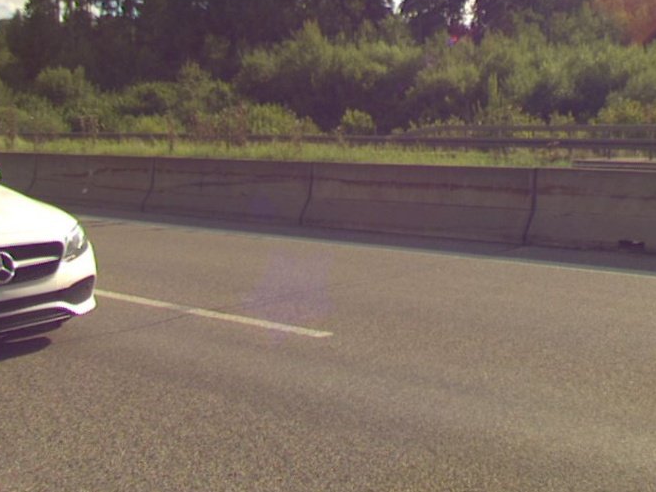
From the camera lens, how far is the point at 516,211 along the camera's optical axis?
37.4 ft

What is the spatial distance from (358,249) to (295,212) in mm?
2129

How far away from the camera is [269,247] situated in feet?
39.1

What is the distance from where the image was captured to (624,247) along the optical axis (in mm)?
10459

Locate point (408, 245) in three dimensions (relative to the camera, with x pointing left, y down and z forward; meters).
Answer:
(-0.96, -0.01, 11.88)

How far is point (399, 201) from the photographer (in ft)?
41.1

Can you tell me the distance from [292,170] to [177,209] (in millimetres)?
2382

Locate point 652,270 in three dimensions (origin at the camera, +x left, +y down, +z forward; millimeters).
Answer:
(-3184, 221, 9791)

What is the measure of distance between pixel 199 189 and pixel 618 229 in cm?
688

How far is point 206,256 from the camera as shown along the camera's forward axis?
37.2 feet

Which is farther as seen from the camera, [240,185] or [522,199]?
[240,185]

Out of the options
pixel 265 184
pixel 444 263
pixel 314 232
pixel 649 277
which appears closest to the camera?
pixel 649 277

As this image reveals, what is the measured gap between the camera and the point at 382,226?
12523 millimetres

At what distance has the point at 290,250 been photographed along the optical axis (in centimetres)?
1172

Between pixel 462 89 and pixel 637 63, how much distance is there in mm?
13023

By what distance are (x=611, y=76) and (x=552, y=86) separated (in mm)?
3936

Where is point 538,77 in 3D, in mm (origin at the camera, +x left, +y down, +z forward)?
(-16855, -13020, 78161)

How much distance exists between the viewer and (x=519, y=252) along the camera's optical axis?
36.5ft

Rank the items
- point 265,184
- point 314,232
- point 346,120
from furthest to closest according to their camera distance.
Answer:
point 346,120
point 265,184
point 314,232

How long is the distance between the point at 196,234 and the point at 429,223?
325 centimetres

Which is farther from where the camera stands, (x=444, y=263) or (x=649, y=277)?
(x=444, y=263)

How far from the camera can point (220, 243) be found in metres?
12.4

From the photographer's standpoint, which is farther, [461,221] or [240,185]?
[240,185]
